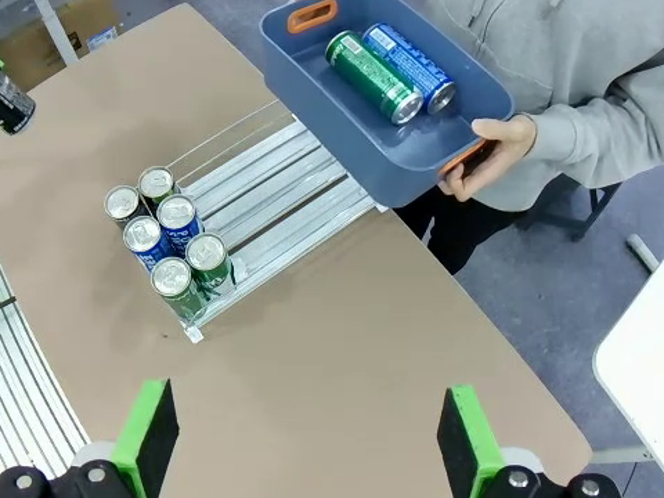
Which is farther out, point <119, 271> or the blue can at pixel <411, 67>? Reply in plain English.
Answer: In this photo, of point <119, 271> and the blue can at pixel <411, 67>, the more distant one is point <119, 271>.
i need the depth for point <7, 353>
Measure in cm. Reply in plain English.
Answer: Point <7, 353> sits 80.1 centimetres from the camera.
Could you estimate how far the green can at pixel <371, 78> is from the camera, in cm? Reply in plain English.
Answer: Along the camera's viewing axis, the green can at pixel <371, 78> is 60.0 centimetres out.
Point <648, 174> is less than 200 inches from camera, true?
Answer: yes
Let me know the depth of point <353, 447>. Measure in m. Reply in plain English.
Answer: Point <353, 447> sits 0.666 metres from the camera.
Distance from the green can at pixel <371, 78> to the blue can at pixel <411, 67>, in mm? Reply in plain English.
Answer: The segment joining the blue can at pixel <411, 67> and the green can at pixel <371, 78> has a length of 54 millimetres.
